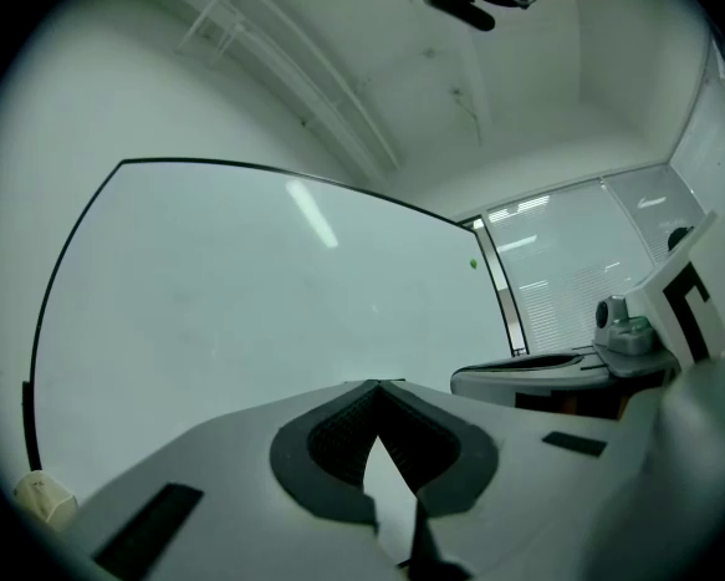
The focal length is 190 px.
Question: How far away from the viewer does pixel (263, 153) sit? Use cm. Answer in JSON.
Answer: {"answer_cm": 102.1}

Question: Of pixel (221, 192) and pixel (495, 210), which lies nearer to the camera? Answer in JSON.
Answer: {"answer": "pixel (221, 192)"}

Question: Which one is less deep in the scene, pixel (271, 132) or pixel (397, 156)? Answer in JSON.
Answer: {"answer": "pixel (271, 132)"}

